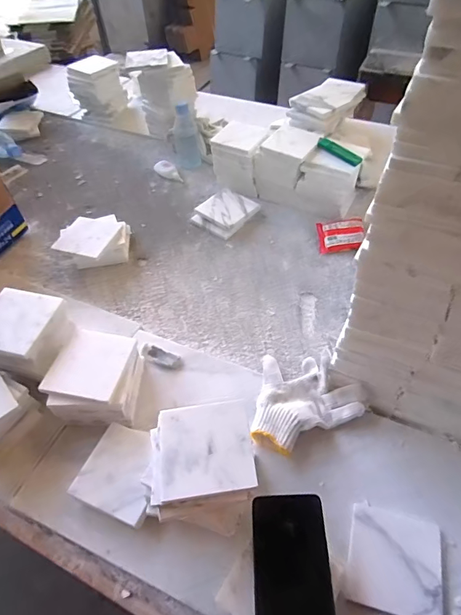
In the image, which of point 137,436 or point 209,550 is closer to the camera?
point 209,550

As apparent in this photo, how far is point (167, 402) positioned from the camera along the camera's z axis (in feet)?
2.107

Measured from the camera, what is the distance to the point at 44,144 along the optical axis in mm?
1191

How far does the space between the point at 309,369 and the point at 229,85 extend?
237.9 cm

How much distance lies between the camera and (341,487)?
1.794 ft

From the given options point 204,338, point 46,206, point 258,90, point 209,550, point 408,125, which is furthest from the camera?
point 258,90

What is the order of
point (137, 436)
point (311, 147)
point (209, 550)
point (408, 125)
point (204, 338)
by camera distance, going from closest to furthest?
point (408, 125), point (209, 550), point (137, 436), point (204, 338), point (311, 147)

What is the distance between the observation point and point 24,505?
1.862 ft

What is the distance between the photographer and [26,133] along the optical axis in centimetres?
119.9

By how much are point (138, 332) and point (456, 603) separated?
1.864 feet

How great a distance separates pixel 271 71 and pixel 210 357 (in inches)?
88.18

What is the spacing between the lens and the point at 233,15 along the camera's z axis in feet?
7.496

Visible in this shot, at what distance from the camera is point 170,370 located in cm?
67.9

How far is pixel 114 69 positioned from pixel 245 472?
1.167 m

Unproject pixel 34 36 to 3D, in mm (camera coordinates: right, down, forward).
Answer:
(-830, -1152, 1779)

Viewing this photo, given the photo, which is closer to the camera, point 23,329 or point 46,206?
point 23,329

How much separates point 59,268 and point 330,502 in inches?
25.79

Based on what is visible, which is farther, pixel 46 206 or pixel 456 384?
pixel 46 206

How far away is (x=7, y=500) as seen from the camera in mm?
588

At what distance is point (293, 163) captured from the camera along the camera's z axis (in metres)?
0.860

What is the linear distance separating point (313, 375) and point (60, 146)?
0.984m

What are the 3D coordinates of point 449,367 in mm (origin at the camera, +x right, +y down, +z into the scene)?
(261, 71, 496)

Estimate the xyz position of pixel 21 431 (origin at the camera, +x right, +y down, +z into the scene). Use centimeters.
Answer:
(-29.8, 17.7, 61.7)
